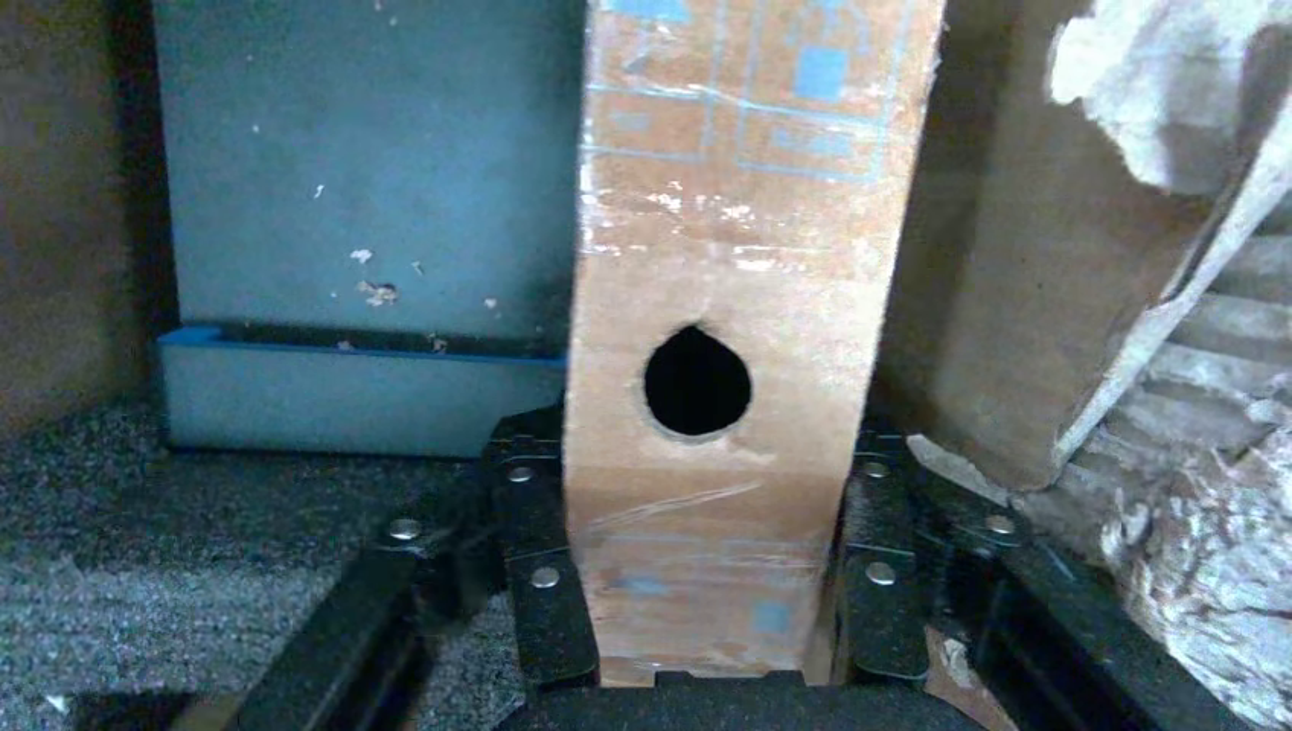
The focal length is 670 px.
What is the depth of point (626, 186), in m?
0.098
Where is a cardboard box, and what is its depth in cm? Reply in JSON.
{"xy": [756, 102], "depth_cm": 9.5}
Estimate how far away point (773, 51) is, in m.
0.093
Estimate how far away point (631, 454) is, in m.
0.111
